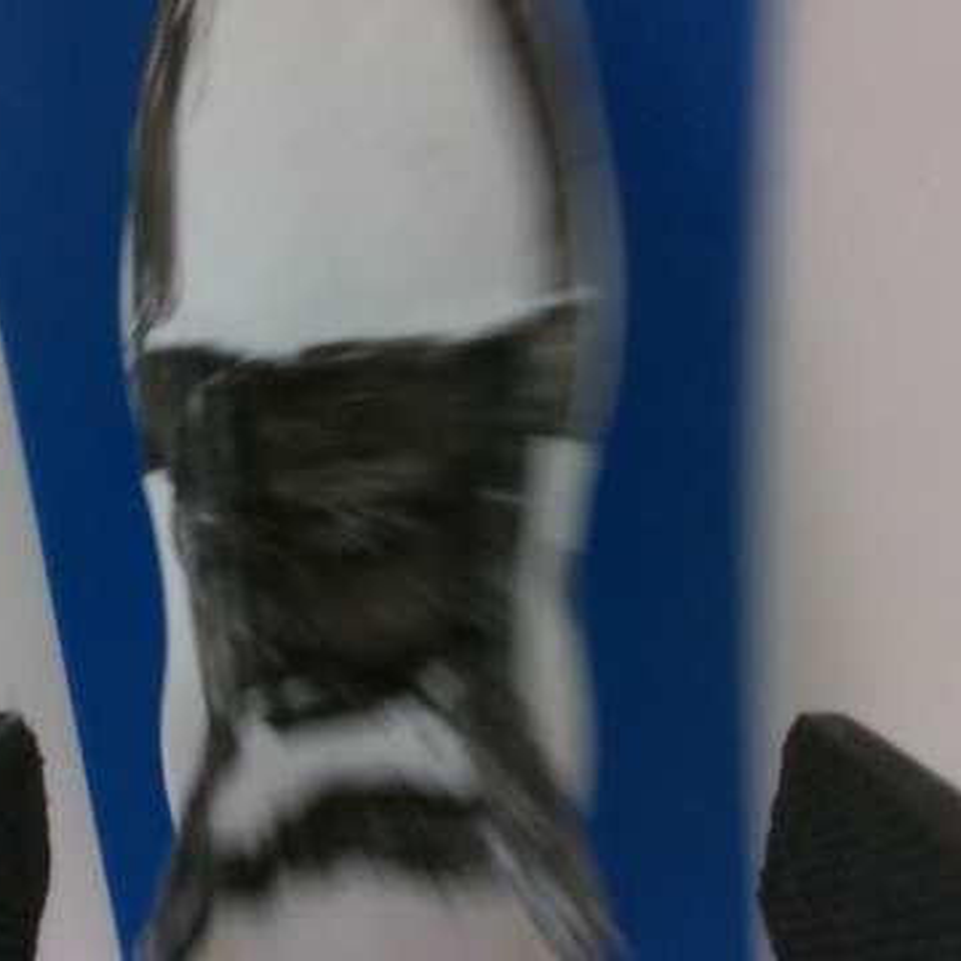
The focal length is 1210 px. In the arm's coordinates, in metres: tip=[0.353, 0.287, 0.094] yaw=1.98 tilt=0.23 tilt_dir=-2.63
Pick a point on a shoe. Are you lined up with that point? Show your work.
Shoe: pixel (369, 481)
Where the gripper would land: (406, 765)
Gap right in the picture ≈ -0.004 m
Gap up in the picture ≈ 0.030 m
Picture right, in the arm's axes = (cos(yaw), sin(yaw)) = (cos(1.98), sin(1.98)) = (-0.398, 0.917)
Picture up, in the arm's axes = (-sin(yaw), cos(yaw)) = (-0.917, -0.398)
Move = gap right × picture right + gap up × picture up = -0.004 × (-0.398, 0.917) + 0.030 × (-0.917, -0.398) = (-0.026, -0.016) m
New position = tip + move = (0.353, 0.287) + (-0.026, -0.016) = (0.327, 0.271) m
Length of the move = √((-0.026)² + (-0.016)²) = 0.031 m
Lined up (within 0.02 m)? 0.031 ≥ 0.02, so no
